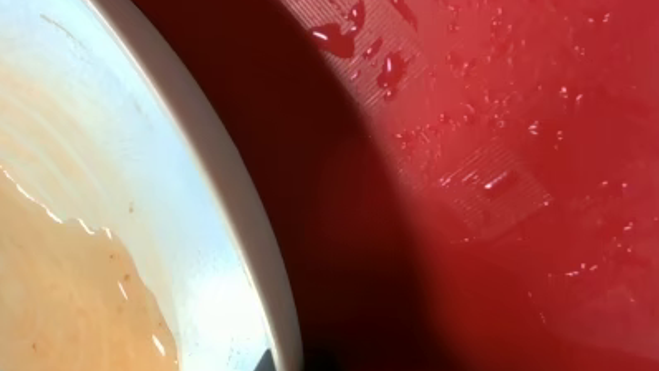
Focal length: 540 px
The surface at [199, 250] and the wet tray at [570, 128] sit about 65 mm from each other.
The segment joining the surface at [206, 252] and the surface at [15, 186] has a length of 51 mm.
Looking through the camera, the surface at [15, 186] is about 114 mm away.
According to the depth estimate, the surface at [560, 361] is 80 mm from the camera.
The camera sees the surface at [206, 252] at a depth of 98 mm.
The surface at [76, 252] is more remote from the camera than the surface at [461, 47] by 41 mm.
